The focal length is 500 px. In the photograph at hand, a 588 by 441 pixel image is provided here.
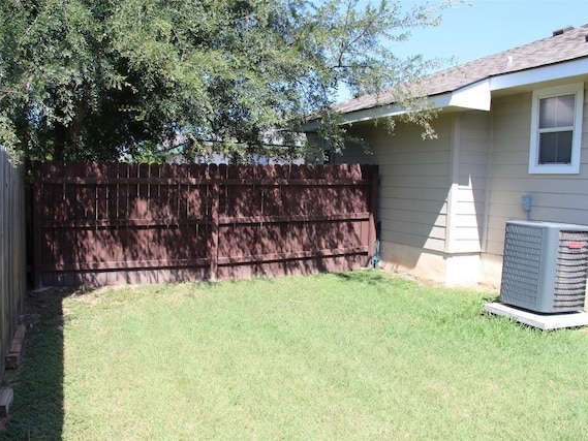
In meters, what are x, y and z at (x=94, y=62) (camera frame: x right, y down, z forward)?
(-2.30, -1.82, 5.71)

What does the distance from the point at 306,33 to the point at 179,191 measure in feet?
10.0

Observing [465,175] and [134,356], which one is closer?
[134,356]

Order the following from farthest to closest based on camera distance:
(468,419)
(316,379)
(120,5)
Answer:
(120,5), (316,379), (468,419)

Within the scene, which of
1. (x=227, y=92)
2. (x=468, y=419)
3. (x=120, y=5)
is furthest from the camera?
(x=227, y=92)

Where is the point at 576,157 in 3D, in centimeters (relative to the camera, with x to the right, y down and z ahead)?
(355, -79, 623)

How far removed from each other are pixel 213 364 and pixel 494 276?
16.4ft

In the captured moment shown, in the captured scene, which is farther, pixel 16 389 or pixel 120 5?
pixel 120 5

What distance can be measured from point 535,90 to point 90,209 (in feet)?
20.5

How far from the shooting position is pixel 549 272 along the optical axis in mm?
5349

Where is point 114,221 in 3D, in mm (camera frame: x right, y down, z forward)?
(-2468, 14, 6795)

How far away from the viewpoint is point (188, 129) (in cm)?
687

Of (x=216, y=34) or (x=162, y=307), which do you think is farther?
(x=216, y=34)

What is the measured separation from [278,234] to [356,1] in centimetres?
378

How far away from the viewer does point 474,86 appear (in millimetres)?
6822

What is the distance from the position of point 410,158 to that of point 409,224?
1108 mm

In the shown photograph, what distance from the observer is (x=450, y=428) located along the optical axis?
125 inches

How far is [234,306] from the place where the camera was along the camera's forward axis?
6.07 m

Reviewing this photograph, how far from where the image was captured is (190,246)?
24.0ft

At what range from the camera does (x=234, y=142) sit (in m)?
7.42

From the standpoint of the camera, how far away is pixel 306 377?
392 cm

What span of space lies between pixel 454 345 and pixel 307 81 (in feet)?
16.2

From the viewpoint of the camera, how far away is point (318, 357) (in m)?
4.35
